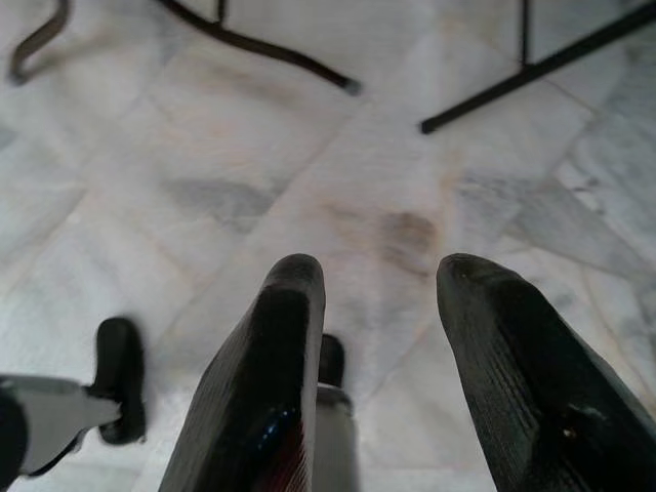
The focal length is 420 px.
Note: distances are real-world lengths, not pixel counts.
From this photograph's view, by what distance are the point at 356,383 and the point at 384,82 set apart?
0.513 meters

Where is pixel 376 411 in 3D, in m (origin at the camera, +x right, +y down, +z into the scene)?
(0.076, 0.258, 0.637)

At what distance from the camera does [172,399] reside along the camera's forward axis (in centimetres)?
65.5

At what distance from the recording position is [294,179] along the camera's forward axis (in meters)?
0.696

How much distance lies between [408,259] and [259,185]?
0.277 m

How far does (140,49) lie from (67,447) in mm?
684

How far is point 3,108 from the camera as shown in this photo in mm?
771

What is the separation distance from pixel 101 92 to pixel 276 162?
1.209 feet

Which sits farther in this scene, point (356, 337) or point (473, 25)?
point (473, 25)

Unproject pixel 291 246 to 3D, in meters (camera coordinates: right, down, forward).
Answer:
(-0.059, 0.003, 0.679)

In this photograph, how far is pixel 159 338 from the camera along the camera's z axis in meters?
0.670

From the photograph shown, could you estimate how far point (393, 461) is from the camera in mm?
626

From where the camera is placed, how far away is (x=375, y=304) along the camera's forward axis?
2.162ft

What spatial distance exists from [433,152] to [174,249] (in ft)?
1.519

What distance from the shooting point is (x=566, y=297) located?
2.130 ft

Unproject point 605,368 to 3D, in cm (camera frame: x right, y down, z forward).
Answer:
(4.7, 2.1, 7.0)

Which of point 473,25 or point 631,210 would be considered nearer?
point 631,210

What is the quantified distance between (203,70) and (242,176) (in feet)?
0.747

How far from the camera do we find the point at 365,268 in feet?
2.193

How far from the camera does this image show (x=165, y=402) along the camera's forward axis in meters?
0.655
